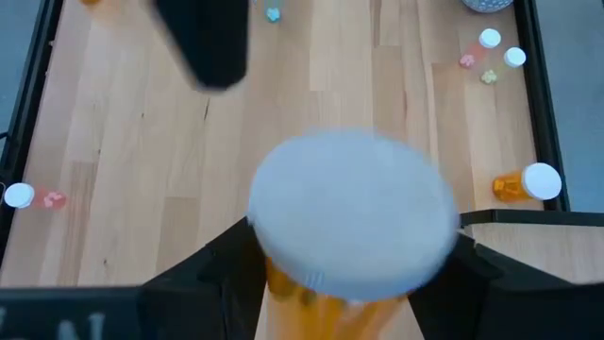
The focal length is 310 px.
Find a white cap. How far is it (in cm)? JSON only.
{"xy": [353, 215], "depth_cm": 7.7}
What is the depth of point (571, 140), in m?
1.317
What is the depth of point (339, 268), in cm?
7.1
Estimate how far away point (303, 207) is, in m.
0.078
